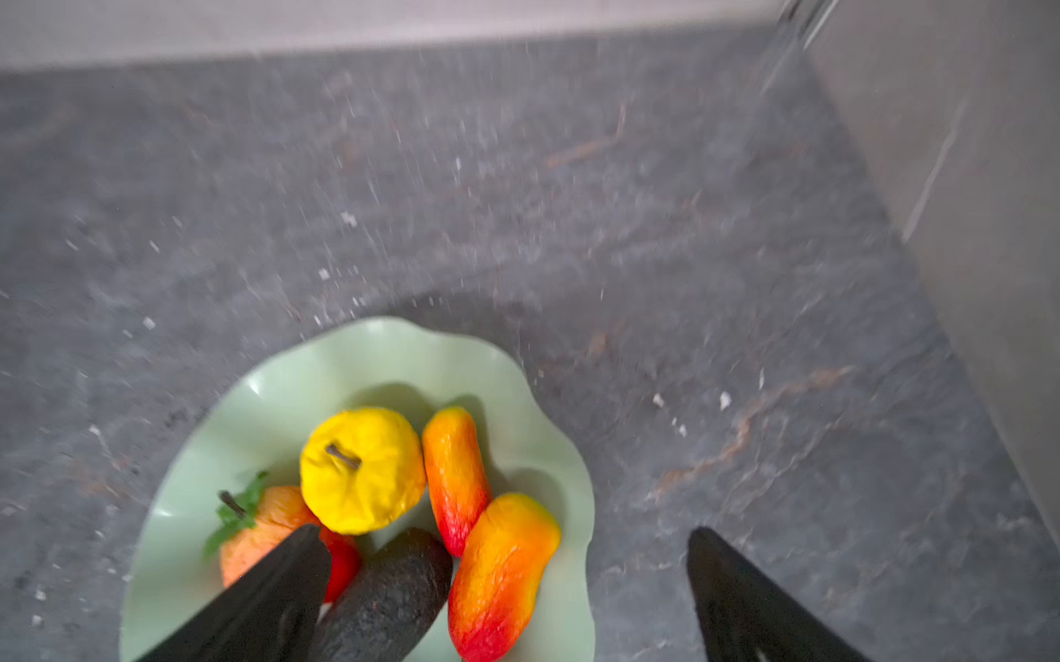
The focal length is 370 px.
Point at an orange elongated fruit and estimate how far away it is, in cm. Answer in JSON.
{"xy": [513, 541], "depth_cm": 18.0}
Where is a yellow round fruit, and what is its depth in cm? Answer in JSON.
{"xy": [362, 456], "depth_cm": 19.9}
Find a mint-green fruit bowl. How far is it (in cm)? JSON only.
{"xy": [381, 362], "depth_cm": 23.0}
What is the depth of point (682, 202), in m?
0.337
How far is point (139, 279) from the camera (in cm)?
30.6
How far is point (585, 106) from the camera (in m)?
0.378
